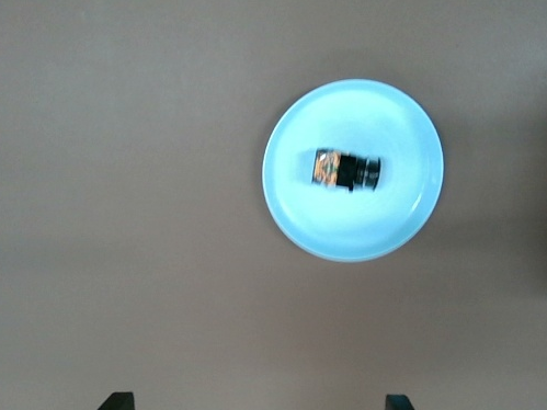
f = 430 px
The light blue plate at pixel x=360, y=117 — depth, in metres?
0.430

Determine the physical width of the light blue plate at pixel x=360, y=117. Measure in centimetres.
18.5

